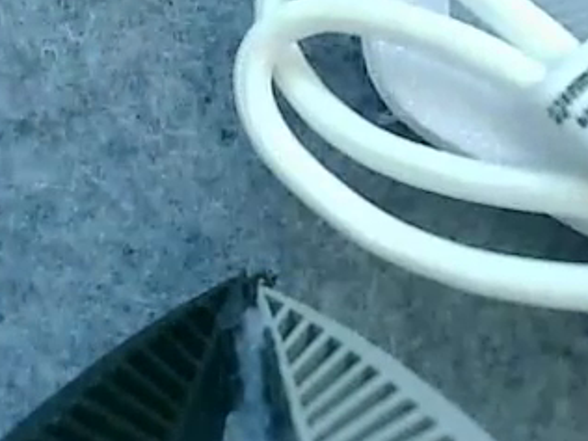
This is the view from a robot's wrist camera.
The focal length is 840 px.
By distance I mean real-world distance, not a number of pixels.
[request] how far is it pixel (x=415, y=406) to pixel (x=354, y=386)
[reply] The 3D distance between pixel (x=415, y=406) and pixel (x=354, y=386) comes to 0.9 cm.
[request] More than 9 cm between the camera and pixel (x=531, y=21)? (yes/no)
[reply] Yes.
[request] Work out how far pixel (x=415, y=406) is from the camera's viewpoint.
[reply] From the lens, pixel (x=415, y=406) is about 10.3 cm away.
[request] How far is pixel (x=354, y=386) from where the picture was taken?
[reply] Seen from the camera, pixel (x=354, y=386) lies at a depth of 10.9 cm.
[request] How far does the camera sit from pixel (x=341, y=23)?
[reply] The depth of pixel (x=341, y=23) is 12.7 cm.
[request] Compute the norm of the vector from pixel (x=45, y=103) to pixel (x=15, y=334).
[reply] The straight-line distance between pixel (x=45, y=103) and pixel (x=15, y=334) is 3.9 cm.
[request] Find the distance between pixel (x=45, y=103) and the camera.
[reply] In camera coordinates, pixel (x=45, y=103) has a depth of 14.2 cm.
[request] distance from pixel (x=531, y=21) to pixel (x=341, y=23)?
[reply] The distance of pixel (x=531, y=21) from pixel (x=341, y=23) is about 2.8 cm.
